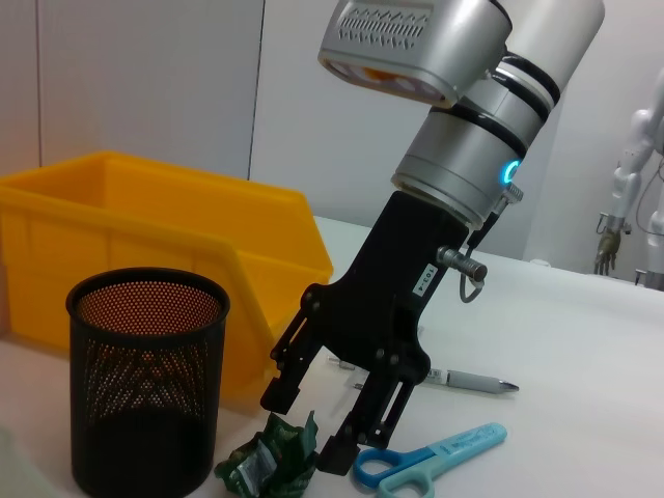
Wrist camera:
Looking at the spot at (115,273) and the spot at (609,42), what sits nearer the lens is the spot at (115,273).
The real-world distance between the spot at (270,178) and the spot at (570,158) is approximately 5.8 feet.
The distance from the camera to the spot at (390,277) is 1.1 feet.
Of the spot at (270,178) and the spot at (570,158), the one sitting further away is the spot at (570,158).
